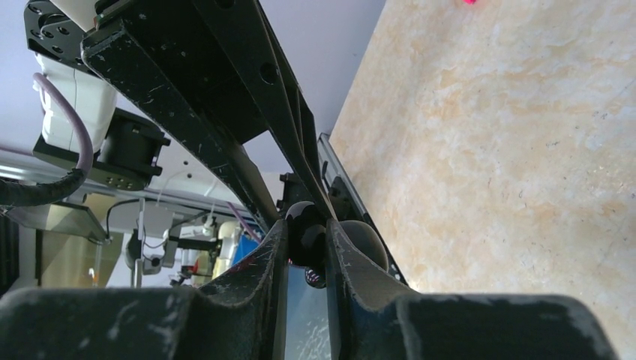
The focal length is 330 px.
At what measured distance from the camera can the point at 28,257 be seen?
3.307 meters

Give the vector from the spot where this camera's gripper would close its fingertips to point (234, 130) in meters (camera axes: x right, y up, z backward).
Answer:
(-0.045, 0.051, -0.041)

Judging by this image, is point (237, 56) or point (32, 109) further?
point (32, 109)

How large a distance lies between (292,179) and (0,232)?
3728 mm

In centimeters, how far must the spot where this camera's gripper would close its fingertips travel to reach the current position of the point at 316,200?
1.4

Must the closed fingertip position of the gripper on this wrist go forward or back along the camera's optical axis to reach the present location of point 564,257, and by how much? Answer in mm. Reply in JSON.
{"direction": "forward", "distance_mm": 107}

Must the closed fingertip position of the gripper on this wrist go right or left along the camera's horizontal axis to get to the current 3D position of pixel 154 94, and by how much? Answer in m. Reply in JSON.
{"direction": "left", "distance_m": 0.064}

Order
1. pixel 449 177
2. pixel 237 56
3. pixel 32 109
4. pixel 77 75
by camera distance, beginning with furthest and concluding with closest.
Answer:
pixel 32 109, pixel 449 177, pixel 77 75, pixel 237 56

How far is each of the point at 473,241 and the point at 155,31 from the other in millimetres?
336

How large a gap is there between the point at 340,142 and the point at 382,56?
0.202 m

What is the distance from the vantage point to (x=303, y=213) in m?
0.154

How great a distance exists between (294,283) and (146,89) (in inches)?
28.15

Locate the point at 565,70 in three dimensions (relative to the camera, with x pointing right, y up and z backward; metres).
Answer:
(0.222, 0.100, -0.288)

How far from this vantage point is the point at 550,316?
0.033m

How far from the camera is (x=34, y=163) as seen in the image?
2.347 ft

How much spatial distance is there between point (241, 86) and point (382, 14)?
0.625 m

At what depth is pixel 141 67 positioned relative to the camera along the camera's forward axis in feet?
0.417

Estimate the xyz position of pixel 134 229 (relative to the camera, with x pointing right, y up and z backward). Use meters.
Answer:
(-0.473, -0.121, -0.830)

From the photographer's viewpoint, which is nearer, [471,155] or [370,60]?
[471,155]

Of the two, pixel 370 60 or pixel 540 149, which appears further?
pixel 370 60

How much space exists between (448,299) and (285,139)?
0.121 meters

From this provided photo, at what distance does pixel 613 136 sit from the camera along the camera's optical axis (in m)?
0.243

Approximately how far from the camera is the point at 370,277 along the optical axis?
0.272ft

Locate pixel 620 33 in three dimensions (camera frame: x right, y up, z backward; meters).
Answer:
(0.239, 0.118, -0.254)

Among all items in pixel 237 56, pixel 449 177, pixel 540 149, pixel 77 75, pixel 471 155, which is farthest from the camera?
pixel 449 177

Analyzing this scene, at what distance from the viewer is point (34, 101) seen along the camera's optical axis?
647 millimetres

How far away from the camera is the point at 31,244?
3.223 metres
